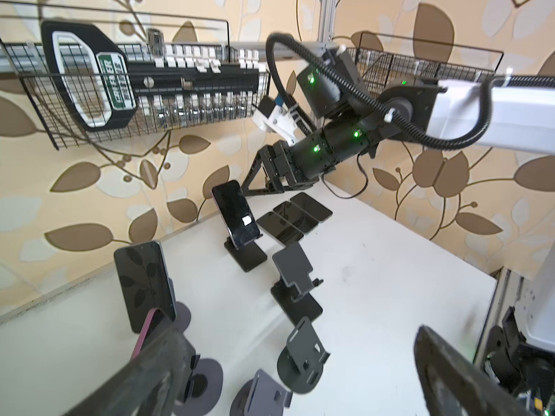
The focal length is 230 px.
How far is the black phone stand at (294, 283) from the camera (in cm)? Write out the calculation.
Physical size ≈ 16.8 cm
Edges: (275, 253), (316, 317)
Size in pixels = √((316 - 275)² + (317 - 253)²) = 76 px
Distance = focal length · physical size / size in pixels = 230 · 16.8 / 76 = 50.8 cm
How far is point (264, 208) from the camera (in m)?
0.77
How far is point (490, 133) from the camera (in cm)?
24.6
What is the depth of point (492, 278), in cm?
62.3
